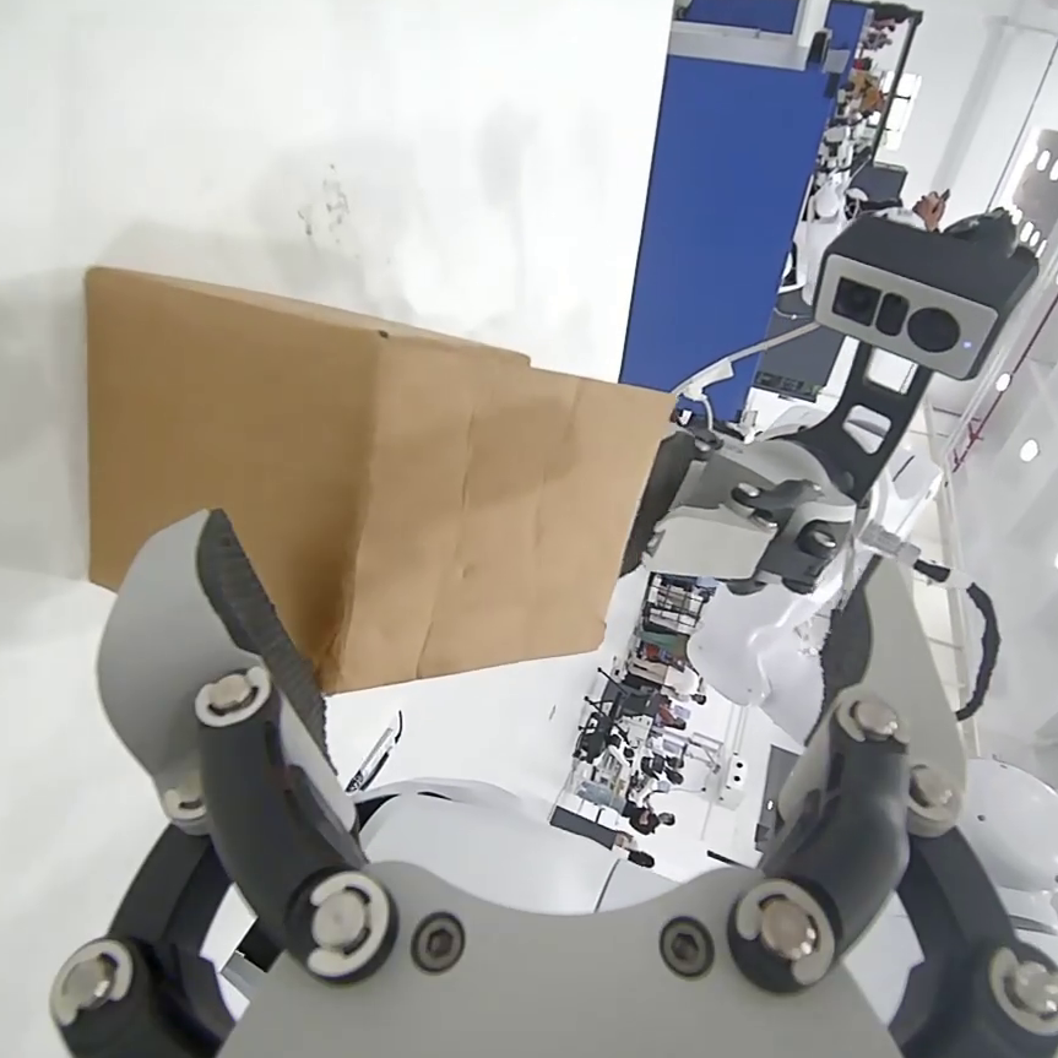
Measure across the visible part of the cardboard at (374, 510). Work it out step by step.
Physical span ≈ 14.2 cm
Edges: (90, 440), (618, 570)
Apparent span = √((618 - 90)² + (570 - 440)²) = 544 px
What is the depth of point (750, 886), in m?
0.062
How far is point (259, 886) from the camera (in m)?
0.061
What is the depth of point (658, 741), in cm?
640.3
